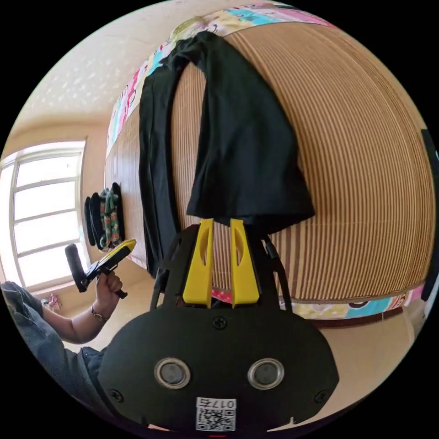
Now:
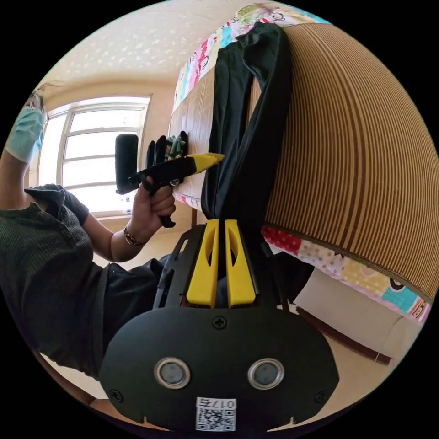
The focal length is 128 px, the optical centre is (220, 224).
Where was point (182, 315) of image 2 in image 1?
on the gripper
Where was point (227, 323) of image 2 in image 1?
on the gripper
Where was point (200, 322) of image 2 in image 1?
on the gripper
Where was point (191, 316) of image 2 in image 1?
on the gripper
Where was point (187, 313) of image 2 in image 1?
on the gripper
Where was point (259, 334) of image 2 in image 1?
on the gripper
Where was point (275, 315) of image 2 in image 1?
on the gripper
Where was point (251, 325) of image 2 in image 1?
on the gripper
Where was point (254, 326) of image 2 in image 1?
on the gripper
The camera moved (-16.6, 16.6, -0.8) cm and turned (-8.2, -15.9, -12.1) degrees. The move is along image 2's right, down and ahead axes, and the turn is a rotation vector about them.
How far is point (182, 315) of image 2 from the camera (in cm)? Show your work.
Match in image 1: it moves with the camera, so can't triangulate
Estimated depth ≈ 4.6 cm
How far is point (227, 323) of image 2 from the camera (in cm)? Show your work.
Match in image 1: it moves with the camera, so can't triangulate
Estimated depth ≈ 4.4 cm
